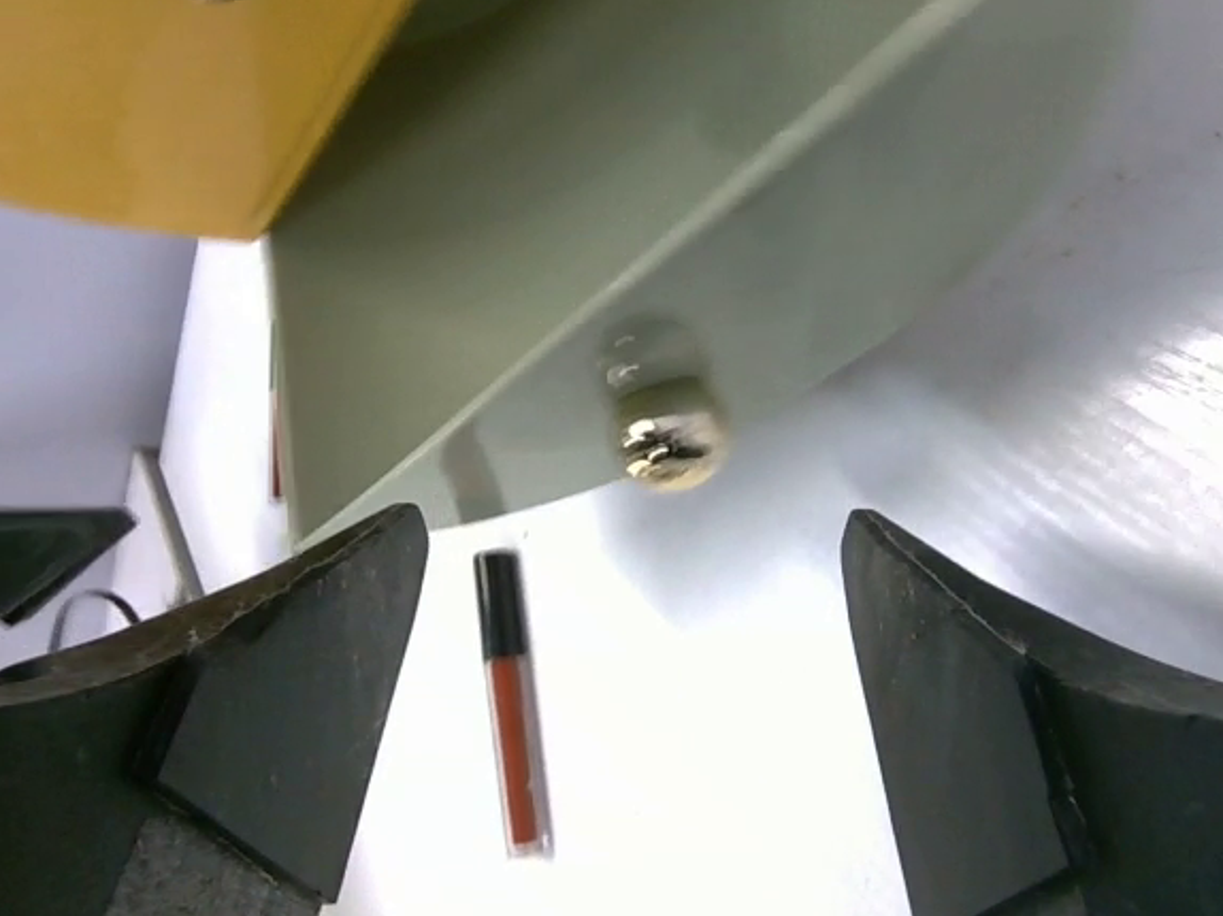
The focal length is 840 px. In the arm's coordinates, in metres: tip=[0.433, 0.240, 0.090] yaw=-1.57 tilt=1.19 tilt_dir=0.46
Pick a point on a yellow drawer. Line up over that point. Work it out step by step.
Yellow drawer: at (124, 101)
Where the gripper would land: (863, 525)
Error right in the image: about -0.092 m
Error up in the image: about 0.092 m
Image right, in the arm's axes = (cos(yaw), sin(yaw)) = (cos(-1.57), sin(-1.57)) = (0.001, -1.000)
Image up, in the arm's axes = (-sin(yaw), cos(yaw)) = (1.000, 0.001)
Move = error right * image right + error up * image up = -0.092 * (0.001, -1.000) + 0.092 * (1.000, 0.001) = (0.092, 0.092) m
New position = tip + move = (0.433, 0.240) + (0.092, 0.092) = (0.525, 0.332) m
Length of the move = sqrt(0.092^2 + 0.092^2) = 0.130 m
Lined up already (within 0.02 m)? 0.130 >= 0.02, so no
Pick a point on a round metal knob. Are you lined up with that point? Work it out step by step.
Round metal knob: at (674, 435)
Where the gripper would land: (863, 525)
Error right in the image: about 0.002 m
Error up in the image: about 0.017 m
Image right, in the arm's axes = (cos(yaw), sin(yaw)) = (cos(-1.57), sin(-1.57)) = (0.001, -1.000)
Image up, in the arm's axes = (-sin(yaw), cos(yaw)) = (1.000, 0.001)
Move = error right * image right + error up * image up = 0.002 * (0.001, -1.000) + 0.017 * (1.000, 0.001) = (0.017, -0.002) m
New position = tip + move = (0.433, 0.240) + (0.017, -0.002) = (0.450, 0.238) m
Length of the move = sqrt(0.017^2 + (-0.002)^2) = 0.017 m
Lined up (within 0.02 m)? 0.017 < 0.02, so yes
